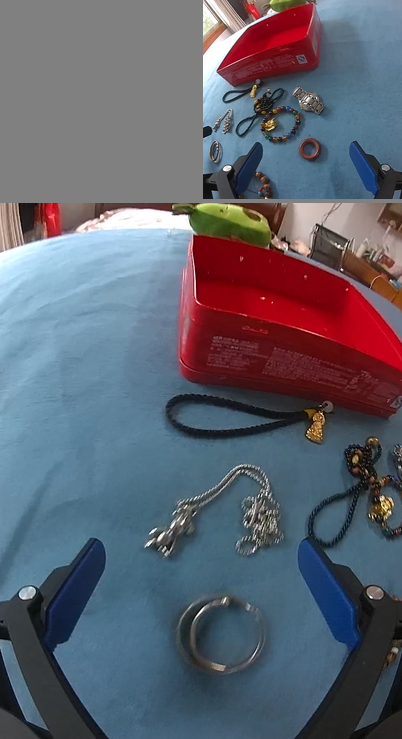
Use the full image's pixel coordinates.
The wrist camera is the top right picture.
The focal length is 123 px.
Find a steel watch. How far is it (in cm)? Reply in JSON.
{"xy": [309, 101], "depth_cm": 17.0}
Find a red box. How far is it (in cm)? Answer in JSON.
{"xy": [274, 66], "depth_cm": 21.8}
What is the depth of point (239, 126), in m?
0.22
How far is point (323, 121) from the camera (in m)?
0.17
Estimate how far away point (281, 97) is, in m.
0.21
